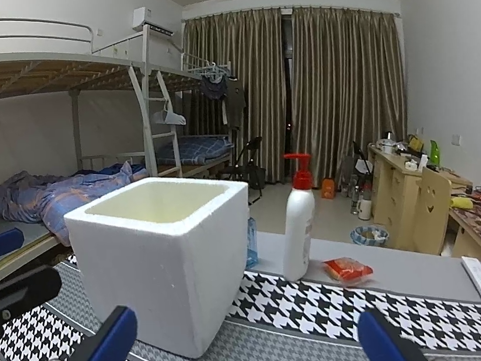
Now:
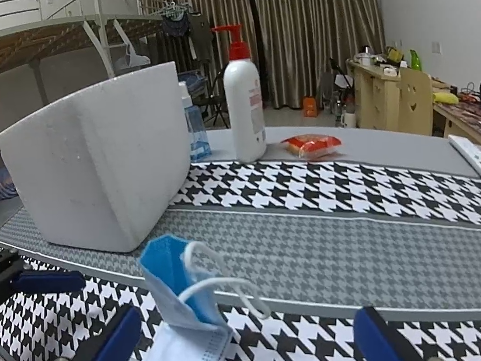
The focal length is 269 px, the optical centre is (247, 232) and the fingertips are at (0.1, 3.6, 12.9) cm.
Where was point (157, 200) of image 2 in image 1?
[220, 314]
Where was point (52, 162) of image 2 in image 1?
[144, 277]
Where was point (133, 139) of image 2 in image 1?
[216, 267]
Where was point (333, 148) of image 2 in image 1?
[366, 276]
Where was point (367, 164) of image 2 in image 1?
[392, 293]
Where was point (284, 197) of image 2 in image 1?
[325, 324]
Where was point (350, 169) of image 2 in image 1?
[378, 298]
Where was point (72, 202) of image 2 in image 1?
[150, 311]
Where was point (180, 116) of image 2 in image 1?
[246, 235]
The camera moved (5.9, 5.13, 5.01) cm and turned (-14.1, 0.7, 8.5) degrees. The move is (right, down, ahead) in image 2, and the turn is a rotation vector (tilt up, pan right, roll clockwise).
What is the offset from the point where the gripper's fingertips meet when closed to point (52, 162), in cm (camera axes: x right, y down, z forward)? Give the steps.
Same point in image 1: (144, 277)
Lens distortion: too large to triangulate
Estimated depth ≈ 15.8 cm
Right of the camera ≈ -14.6 cm
Down from the camera ≈ -5.3 cm
From the fingertips = (right, down, depth) − fingertips = (-14.6, -5.3, 15.8) − (0.1, 3.6, 12.9) = (-14.7, -8.9, 2.9) cm
Is that point where the fingertips would close? no
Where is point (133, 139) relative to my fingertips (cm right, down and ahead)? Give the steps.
Same point in image 1: (216, 267)
Lens distortion: too large to triangulate
Estimated depth ≈ 19.7 cm
Right of the camera ≈ -9.3 cm
Down from the camera ≈ -7.6 cm
From the fingertips = (right, down, depth) − fingertips = (-9.3, -7.6, 19.7) − (0.1, 3.6, 12.9) = (-9.4, -11.2, 6.8) cm
Is that point where the fingertips would close? no
